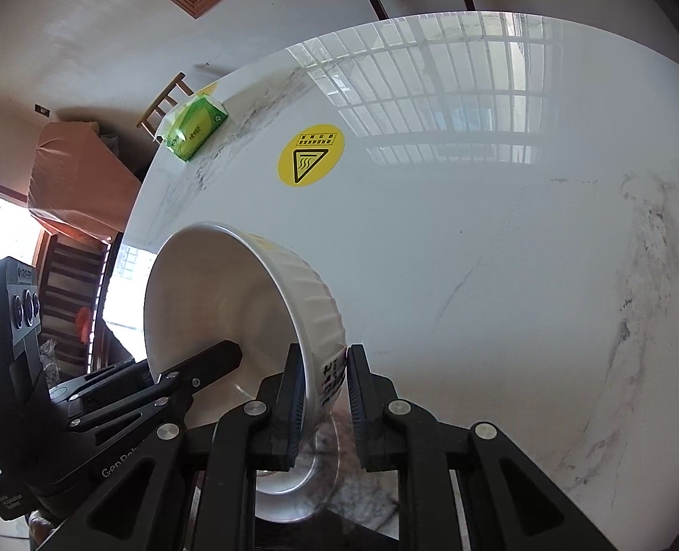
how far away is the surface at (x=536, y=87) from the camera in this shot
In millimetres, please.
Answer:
About 214 millimetres from the camera.
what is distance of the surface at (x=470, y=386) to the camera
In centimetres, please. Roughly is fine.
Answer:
It's 20 centimetres away.
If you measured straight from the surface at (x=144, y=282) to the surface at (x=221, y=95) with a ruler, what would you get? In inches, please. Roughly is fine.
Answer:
I'd say 18 inches.
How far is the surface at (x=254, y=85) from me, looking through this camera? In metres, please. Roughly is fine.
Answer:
The surface at (x=254, y=85) sits about 0.47 metres away.
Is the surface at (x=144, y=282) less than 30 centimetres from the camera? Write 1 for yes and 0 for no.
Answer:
0
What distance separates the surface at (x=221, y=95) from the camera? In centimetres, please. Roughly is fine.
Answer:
Roughly 53 centimetres.
